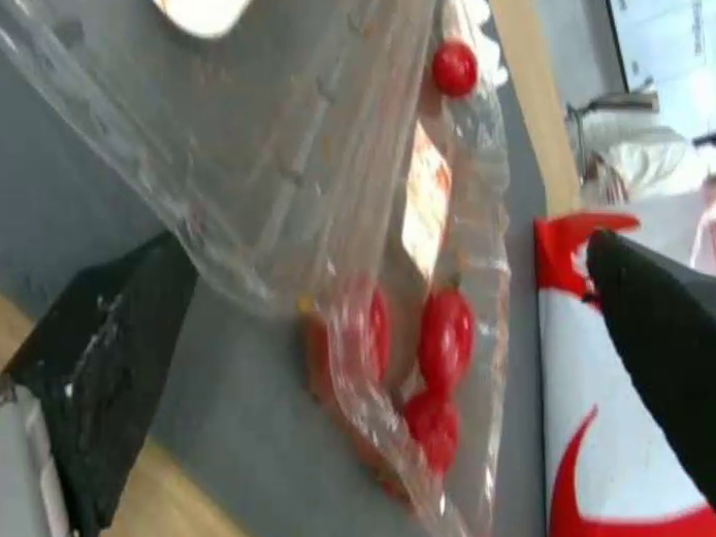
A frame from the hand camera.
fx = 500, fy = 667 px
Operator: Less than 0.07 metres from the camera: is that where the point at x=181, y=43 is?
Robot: nope
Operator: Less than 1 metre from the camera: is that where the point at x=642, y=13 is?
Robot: nope
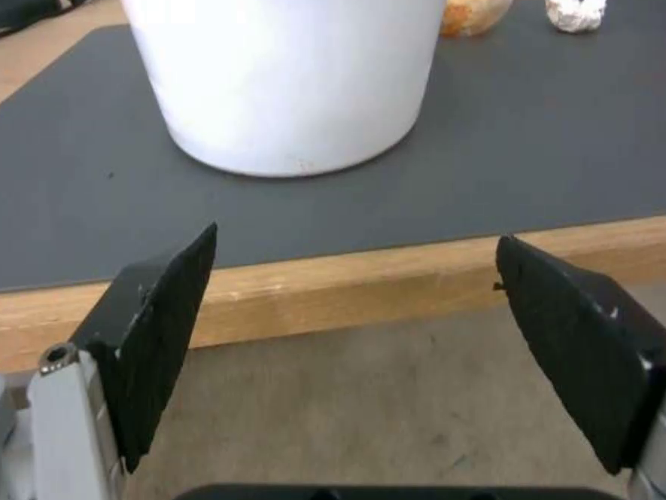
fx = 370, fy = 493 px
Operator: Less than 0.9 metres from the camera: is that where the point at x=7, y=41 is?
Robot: yep
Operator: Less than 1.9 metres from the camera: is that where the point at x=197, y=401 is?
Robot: yep
